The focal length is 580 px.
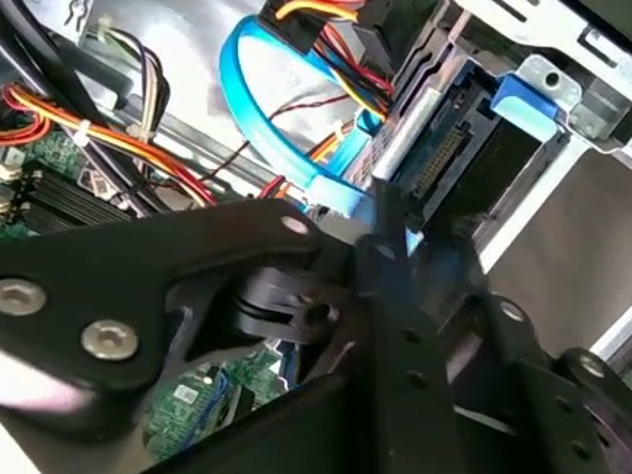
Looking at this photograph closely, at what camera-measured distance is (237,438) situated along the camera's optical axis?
0.236 feet

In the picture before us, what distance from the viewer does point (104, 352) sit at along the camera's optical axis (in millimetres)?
70

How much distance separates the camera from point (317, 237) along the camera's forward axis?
11.3 cm

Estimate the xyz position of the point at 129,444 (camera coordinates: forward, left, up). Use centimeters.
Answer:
(7.1, 2.3, -2.5)

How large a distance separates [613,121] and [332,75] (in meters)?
0.087

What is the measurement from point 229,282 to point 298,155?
0.181 feet

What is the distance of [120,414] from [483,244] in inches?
4.65

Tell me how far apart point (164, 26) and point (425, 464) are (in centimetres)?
27.7

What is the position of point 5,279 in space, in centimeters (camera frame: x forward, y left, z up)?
(7.4, 3.8, -0.5)

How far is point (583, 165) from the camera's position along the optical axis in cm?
26.0

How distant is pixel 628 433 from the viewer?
0.096 m

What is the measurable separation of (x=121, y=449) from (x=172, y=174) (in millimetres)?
167

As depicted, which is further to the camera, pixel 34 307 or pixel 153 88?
pixel 153 88

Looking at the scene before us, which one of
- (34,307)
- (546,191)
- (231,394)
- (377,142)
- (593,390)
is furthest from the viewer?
(231,394)

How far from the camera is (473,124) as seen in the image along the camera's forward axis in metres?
0.149

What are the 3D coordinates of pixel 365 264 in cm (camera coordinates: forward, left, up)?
(11.2, -1.0, -0.5)

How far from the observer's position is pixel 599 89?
0.452ft

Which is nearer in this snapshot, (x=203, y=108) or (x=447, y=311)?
(x=447, y=311)

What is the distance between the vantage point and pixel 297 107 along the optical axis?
0.300 metres

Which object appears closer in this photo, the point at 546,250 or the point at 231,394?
the point at 546,250

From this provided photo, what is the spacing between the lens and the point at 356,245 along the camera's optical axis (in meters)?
0.118

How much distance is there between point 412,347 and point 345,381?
0.038 ft

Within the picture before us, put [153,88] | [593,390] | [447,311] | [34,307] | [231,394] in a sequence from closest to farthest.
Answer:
1. [34,307]
2. [593,390]
3. [447,311]
4. [153,88]
5. [231,394]
